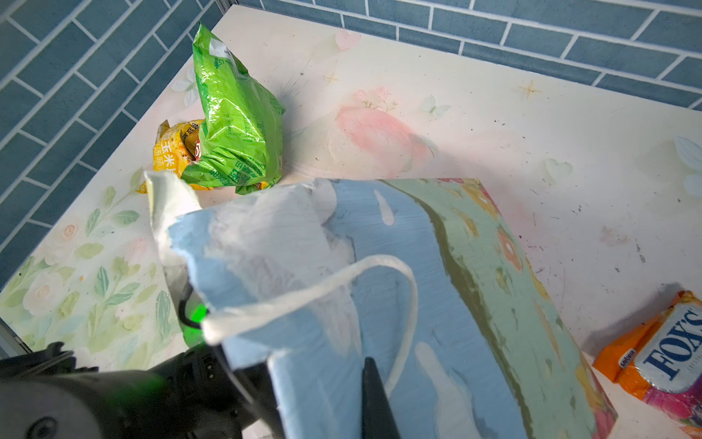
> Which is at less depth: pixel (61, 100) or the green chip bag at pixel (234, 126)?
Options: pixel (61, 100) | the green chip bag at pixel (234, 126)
the green chip bag at pixel (234, 126)
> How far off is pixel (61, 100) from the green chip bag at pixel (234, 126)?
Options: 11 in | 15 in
15 in
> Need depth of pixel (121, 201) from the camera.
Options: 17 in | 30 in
17 in
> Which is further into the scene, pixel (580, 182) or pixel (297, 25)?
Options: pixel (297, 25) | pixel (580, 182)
pixel (297, 25)
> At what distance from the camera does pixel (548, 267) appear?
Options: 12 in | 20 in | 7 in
12 in
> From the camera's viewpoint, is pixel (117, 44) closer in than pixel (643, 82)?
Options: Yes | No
No
